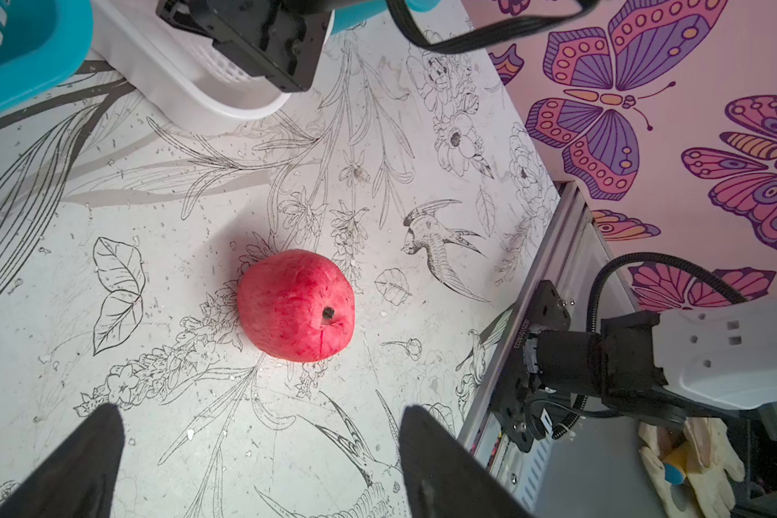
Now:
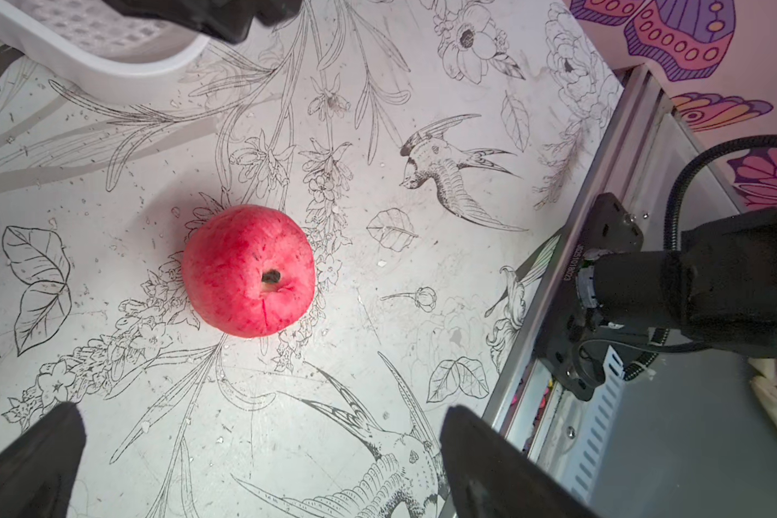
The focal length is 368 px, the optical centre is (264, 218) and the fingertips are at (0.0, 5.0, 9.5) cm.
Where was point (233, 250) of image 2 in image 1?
[305, 286]
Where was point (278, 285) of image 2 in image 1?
[332, 320]
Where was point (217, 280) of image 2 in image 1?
[288, 309]
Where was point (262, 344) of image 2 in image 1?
[289, 371]
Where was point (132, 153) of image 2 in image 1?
[205, 189]
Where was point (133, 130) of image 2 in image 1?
[207, 171]
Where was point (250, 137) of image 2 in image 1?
[294, 192]
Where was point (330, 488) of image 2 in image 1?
[331, 508]
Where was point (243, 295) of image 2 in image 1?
[308, 325]
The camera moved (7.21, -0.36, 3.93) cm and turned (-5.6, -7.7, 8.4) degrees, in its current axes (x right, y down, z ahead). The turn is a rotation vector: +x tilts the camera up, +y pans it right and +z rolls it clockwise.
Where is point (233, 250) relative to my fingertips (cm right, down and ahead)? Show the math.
Same point in image 1: (305, 286)
Lens distortion: small
Without the rotation = (305, 286) rotated by (5.6, 7.7, -8.4) degrees = (362, 240)
Parallax in x = 362 - 233 = 129 px
Pixels from centre = 362 - 264 = 98 px
Depth = (focal length * move right - pixels from centre * move ahead) / parallax = (368 * 7.21 - 98 * 3.93) / 129 = (2653.28 - 385.14) / 129 = 2268.14 / 129 = 17.6 cm
Right of the camera = (x - centre x) * depth / focal length = (233 - 264) * 17.6 / 368 = -1.5 cm
Down from the camera = (y - centre y) * depth / focal length = (250 - 218) * 17.6 / 368 = 1.5 cm
From the fingertips = (right, down, depth) - fingertips = (-1.5, 1.5, 17.6) - (0.0, 5.0, 9.5) = (-1.5, -3.5, 8.1) cm
If I closed now, would that point be between the fingertips? no
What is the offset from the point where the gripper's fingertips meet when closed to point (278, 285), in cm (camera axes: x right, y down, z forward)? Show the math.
Same point in image 1: (332, 320)
Lens distortion: small
Without the rotation = (332, 320) rotated by (5.6, 7.7, -8.4) degrees = (395, 271)
Parallax in x = 395 - 278 = 117 px
Pixels from centre = 395 - 264 = 131 px
Depth = (focal length * move right - pixels from centre * move ahead) / parallax = (368 * 7.21 - 131 * 3.93) / 117 = (2653.28 - 514.83) / 117 = 2138.45 / 117 = 18.3 cm
Right of the camera = (x - centre x) * depth / focal length = (278 - 264) * 18.3 / 368 = 0.7 cm
Down from the camera = (y - centre y) * depth / focal length = (285 - 218) * 18.3 / 368 = 3.3 cm
From the fingertips = (right, down, depth) - fingertips = (0.7, 3.3, 18.3) - (0.0, 5.0, 9.5) = (0.7, -1.7, 8.8) cm
If I closed now, would that point be between the fingertips? no
